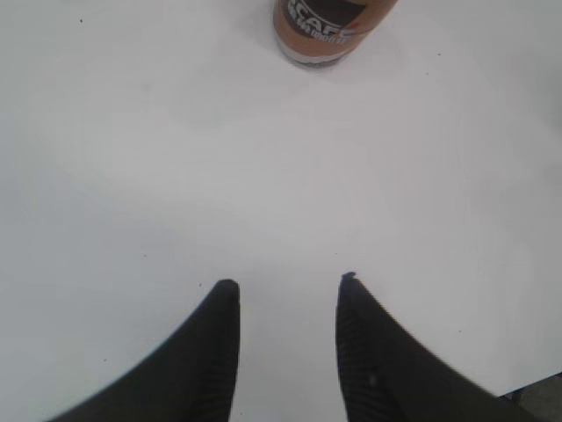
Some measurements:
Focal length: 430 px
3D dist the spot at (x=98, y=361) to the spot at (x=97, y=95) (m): 0.15
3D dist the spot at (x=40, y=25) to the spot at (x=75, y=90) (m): 0.04
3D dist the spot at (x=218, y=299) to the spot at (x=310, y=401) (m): 0.20
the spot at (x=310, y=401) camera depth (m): 0.27
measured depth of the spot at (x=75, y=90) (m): 0.25
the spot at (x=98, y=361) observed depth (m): 0.25
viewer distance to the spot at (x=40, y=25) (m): 0.25
